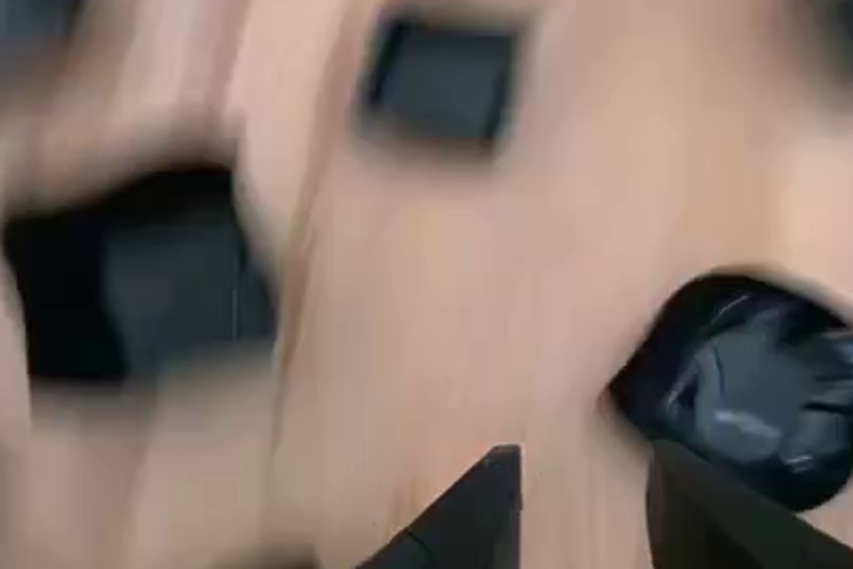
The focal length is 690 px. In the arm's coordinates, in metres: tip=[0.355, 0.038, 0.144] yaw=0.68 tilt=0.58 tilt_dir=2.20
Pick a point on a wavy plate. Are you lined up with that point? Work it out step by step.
Wavy plate: pixel (763, 388)
Going straight down, the gripper lands at: (525, 491)
Offset right in the picture ≈ 0.085 m
Offset up in the picture ≈ 0.037 m
Picture right, in the arm's axes = (cos(yaw), sin(yaw)) = (cos(0.68), sin(0.68)) = (0.778, 0.629)
Picture up, in the arm's axes = (-sin(yaw), cos(yaw)) = (-0.629, 0.778)
Move = offset right * picture right + offset up * picture up = 0.085 * (0.778, 0.629) + 0.037 * (-0.629, 0.778) = (0.043, 0.082) m
New position = tip + move = (0.355, 0.038) + (0.043, 0.082) = (0.398, 0.120) m
Length of the move = sqrt(0.043^2 + 0.082^2) = 0.093 m
Lined up (within 0.02 m)? 0.093 >= 0.02, so no
